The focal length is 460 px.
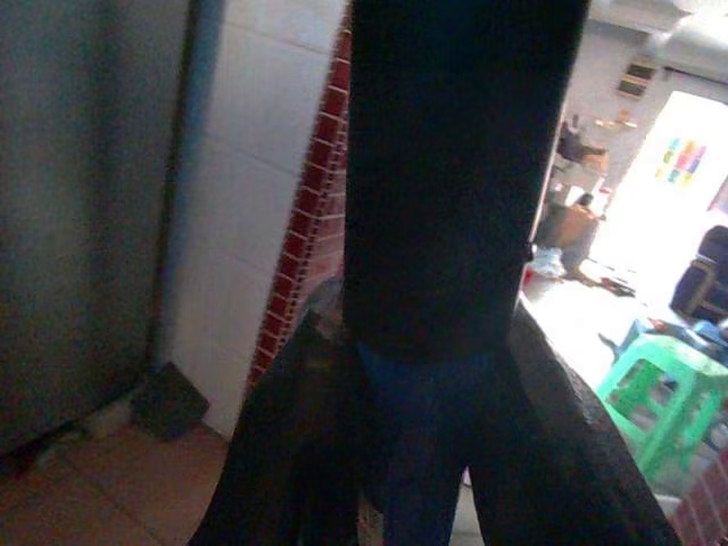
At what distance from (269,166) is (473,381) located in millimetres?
890

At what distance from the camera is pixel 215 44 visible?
920 mm

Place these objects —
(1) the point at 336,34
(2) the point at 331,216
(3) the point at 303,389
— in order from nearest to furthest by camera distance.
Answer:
(3) the point at 303,389 → (1) the point at 336,34 → (2) the point at 331,216

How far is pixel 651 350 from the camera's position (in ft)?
5.173

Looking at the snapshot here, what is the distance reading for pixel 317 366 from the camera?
62mm

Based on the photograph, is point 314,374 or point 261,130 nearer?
point 314,374

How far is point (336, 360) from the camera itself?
63mm

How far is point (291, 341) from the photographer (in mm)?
66

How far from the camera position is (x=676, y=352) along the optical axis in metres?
1.542

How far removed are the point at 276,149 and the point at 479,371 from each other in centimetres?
87.7

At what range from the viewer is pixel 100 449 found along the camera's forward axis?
40.09 inches

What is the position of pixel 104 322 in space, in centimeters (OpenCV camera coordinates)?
(-53.7, 11.2, 95.9)

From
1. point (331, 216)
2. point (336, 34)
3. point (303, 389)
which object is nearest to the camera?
point (303, 389)

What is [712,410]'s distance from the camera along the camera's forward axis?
151.2cm

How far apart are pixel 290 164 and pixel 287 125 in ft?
0.233

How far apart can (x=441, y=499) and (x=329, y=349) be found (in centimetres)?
3.4

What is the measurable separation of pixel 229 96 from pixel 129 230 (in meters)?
0.336

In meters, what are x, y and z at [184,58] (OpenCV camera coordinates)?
(-0.350, -0.411, 0.907)

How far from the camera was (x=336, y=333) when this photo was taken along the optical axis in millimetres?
66

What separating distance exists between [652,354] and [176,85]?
1633 mm

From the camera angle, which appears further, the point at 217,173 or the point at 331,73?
the point at 217,173

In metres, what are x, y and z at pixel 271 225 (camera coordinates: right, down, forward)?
(-0.186, -0.086, 0.932)

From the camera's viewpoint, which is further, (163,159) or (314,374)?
(163,159)
